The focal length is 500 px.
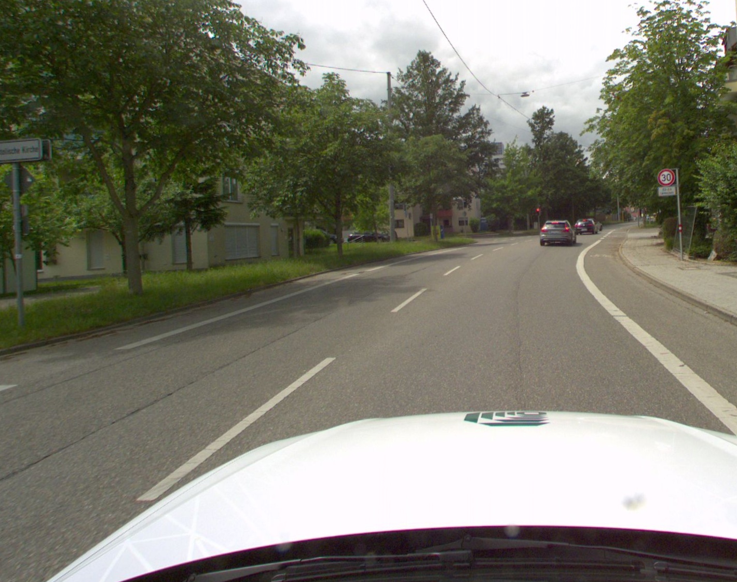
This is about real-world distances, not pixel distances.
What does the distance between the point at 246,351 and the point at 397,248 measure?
2142 centimetres

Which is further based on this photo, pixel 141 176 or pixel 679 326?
pixel 141 176

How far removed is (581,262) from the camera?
17144 mm

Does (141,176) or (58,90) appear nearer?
(58,90)

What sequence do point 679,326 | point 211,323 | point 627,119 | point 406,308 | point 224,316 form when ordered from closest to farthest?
point 679,326
point 406,308
point 211,323
point 224,316
point 627,119

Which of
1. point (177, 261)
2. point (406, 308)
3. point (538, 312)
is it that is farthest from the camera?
point (177, 261)

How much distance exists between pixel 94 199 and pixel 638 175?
69.4 ft

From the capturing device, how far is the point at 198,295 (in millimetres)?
13618

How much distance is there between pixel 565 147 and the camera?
6421 centimetres

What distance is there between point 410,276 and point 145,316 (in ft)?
22.2

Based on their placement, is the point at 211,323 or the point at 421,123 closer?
the point at 211,323

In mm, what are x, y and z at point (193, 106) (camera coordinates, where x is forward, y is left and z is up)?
(13101, 4043, 4430)

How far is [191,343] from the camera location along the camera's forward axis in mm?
8133

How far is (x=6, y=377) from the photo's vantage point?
7.31 meters

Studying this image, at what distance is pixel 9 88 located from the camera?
12.5 meters

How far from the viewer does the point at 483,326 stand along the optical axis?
7377 mm

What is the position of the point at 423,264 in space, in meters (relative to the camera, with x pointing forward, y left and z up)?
(20.10, -2.25, 1.03)

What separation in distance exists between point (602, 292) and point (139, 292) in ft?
36.2

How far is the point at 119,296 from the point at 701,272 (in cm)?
1481

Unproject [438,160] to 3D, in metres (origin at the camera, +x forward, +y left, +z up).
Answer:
(35.08, -5.05, 9.13)

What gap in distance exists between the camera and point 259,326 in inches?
357

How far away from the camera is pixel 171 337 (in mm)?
8925

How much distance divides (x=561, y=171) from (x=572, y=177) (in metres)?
2.50
